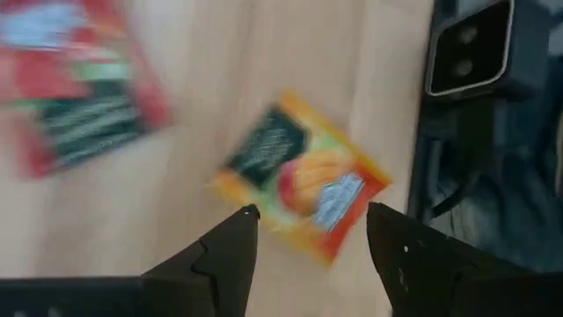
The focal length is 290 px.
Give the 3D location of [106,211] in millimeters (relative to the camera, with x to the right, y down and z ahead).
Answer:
(-80, 23, 128)

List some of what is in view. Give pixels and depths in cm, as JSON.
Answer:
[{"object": "orange-yellow tea packet", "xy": [303, 176], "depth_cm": 14.6}]

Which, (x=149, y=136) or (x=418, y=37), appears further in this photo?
(x=418, y=37)

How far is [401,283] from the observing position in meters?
0.08

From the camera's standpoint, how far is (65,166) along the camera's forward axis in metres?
0.12

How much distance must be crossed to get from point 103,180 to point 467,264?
0.457 feet

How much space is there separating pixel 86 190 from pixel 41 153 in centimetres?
2.3

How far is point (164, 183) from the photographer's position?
13.5cm

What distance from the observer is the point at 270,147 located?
14.5 cm

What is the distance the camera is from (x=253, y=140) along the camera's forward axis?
145mm

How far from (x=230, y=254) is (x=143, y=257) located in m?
0.08

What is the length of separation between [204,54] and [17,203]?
0.10 meters

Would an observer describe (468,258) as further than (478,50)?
No

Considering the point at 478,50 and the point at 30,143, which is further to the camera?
the point at 478,50

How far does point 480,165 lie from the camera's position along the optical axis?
0.15 meters

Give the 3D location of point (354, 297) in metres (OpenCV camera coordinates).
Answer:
(0.039, 0.075, 0.158)

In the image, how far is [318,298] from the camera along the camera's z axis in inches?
5.98

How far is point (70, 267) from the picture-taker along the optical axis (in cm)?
12.4
